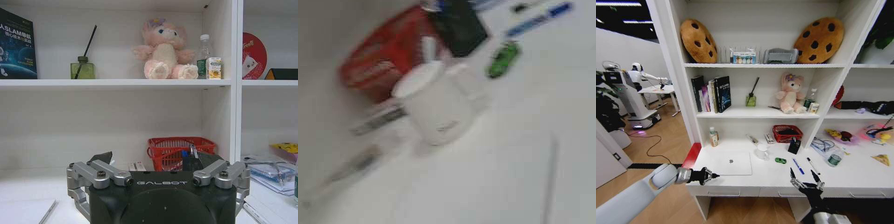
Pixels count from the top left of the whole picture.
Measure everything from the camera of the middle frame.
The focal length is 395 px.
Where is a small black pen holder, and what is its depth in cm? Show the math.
Location: (457, 21)
Edge pixels: (438, 35), (477, 15)
Apparent span = sqrt((477 - 438)^2 + (35 - 15)^2) = 44 px
Actual span ≈ 9.0 cm
Distance = focal length * actual span / apparent span = 395 * 9.0 / 44 = 80.8 cm
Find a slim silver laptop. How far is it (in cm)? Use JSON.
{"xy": [470, 193], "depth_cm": 44.0}
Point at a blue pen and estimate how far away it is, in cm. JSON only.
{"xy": [546, 19], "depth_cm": 72.5}
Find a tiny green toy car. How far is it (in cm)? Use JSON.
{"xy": [501, 59], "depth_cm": 66.7}
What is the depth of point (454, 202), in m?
0.442
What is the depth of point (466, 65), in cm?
56.6
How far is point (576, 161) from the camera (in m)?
0.400
